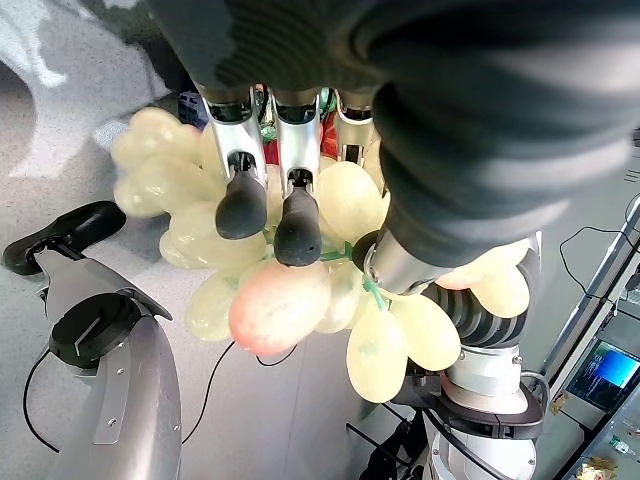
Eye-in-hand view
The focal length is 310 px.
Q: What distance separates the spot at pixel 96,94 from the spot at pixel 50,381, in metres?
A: 0.612
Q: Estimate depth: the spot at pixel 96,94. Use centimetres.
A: 54.6
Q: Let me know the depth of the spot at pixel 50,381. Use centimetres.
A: 69.5
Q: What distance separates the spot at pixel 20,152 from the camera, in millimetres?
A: 520
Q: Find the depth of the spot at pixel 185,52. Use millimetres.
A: 67
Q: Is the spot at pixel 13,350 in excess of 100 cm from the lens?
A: No
